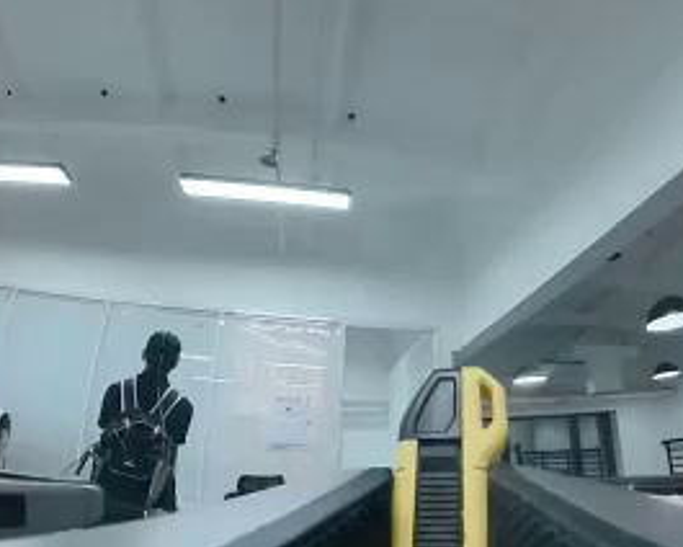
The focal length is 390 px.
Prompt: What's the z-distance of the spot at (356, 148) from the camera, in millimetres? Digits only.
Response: 3414

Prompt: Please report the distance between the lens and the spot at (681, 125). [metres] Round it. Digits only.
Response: 1.14

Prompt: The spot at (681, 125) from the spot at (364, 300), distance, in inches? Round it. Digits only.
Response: 120

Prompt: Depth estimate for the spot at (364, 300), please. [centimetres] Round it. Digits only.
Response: 382

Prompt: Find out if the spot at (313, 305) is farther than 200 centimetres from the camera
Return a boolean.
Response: true

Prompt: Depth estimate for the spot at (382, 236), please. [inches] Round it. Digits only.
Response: 161

